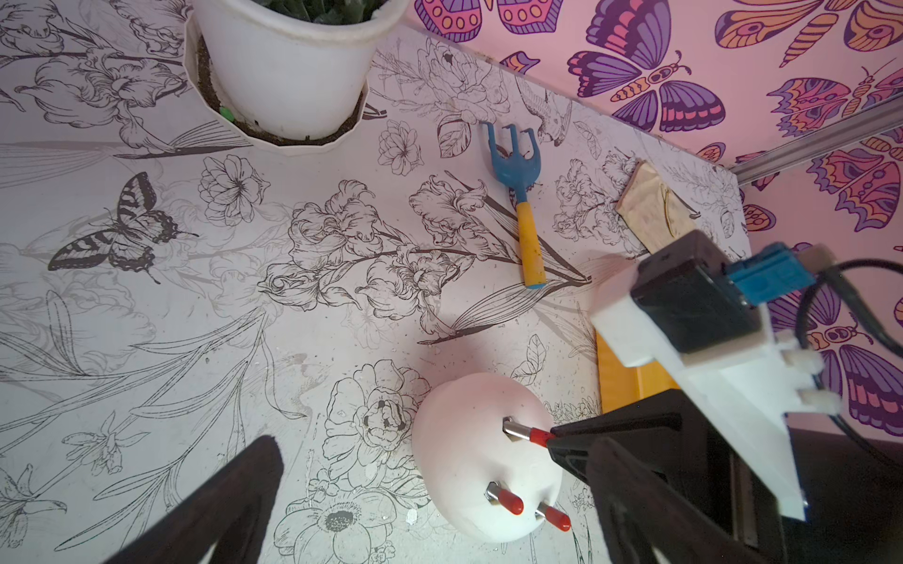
Input: How do I get my jaws over to the blue connector? Need all three directions.
Options: left 4.2 inches, then down 1.7 inches, then forward 1.1 inches | right 4.2 inches, then up 1.7 inches, then forward 1.1 inches | right 4.2 inches, then down 1.7 inches, then forward 1.1 inches | left 4.2 inches, then up 1.7 inches, then forward 1.1 inches
Output: right 4.2 inches, then up 1.7 inches, then forward 1.1 inches
Input: Left of the end effector or right of it, where's the yellow handle at 531,253?
Options: right | left
Output: right
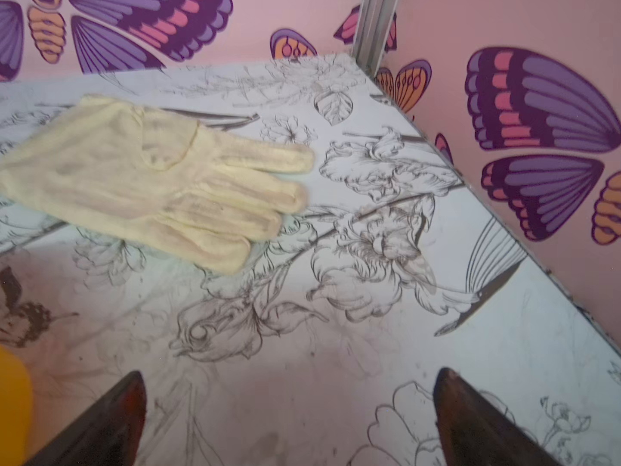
Input: How do I get my jaws over to the cream glove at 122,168? Need all three directions.
Options: right 5.6 inches, then up 0.6 inches, then forward 6.9 inches | left 5.6 inches, then up 0.6 inches, then forward 6.9 inches
Output: left 5.6 inches, then up 0.6 inches, then forward 6.9 inches
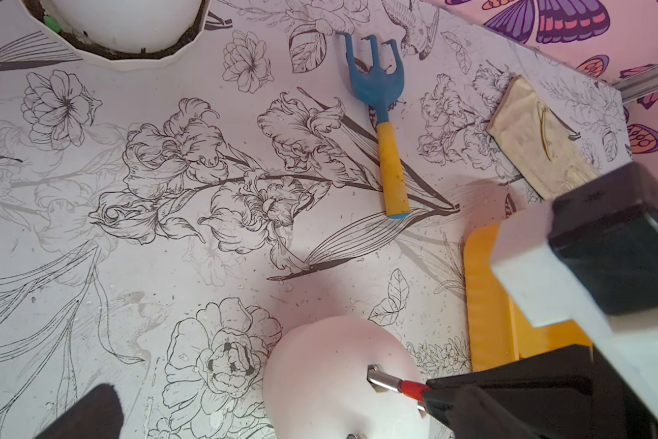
Input: How do I get my jaws over to the blue fork? Need all three directions.
Options: left 4.0 inches, then up 1.2 inches, then forward 13.8 inches | right 4.0 inches, then down 1.2 inches, then forward 13.8 inches | right 4.0 inches, then up 1.2 inches, then forward 13.8 inches | left 4.0 inches, then down 1.2 inches, then forward 13.8 inches
Output: right 4.0 inches, then up 1.2 inches, then forward 13.8 inches
